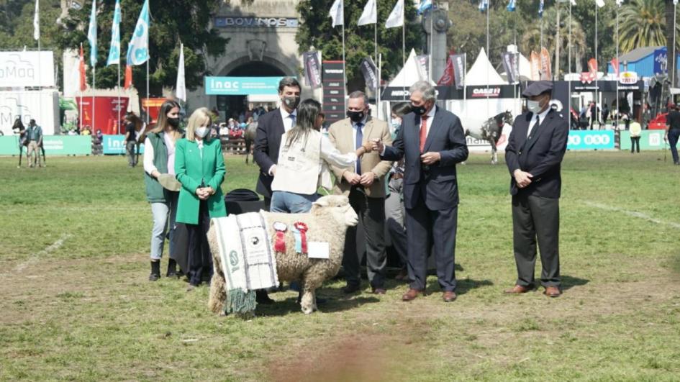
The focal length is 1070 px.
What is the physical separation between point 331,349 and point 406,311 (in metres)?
5.84

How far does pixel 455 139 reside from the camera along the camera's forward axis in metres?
10.4

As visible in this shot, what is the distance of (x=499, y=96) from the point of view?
5212 centimetres

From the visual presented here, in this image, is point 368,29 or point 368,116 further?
point 368,29

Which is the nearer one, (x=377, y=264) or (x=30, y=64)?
(x=377, y=264)

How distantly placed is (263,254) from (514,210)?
2966 millimetres

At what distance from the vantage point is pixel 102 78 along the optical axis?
63344 millimetres

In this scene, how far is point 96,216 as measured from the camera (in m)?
19.8

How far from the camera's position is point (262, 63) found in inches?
2923

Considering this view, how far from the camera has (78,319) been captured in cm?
950

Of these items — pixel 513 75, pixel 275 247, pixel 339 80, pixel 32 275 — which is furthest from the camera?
pixel 513 75

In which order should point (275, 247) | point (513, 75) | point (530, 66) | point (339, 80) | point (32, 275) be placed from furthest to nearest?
point (530, 66) → point (513, 75) → point (339, 80) → point (32, 275) → point (275, 247)

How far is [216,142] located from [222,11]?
62277mm

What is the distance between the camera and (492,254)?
1386cm

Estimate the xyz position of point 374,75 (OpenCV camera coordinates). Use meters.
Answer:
(1.78, -5.96, 55.00)

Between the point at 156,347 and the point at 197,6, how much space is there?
59.5 m

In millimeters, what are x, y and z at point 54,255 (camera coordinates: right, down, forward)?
(-3841, 861, 14375)

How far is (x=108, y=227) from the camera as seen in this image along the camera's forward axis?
58.6 ft

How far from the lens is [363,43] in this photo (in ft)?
220

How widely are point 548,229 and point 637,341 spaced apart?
8.56ft

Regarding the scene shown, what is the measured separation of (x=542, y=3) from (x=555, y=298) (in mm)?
53088

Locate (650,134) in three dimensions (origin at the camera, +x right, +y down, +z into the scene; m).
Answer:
(14.69, -2.66, 50.66)

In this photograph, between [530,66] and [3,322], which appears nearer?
[3,322]
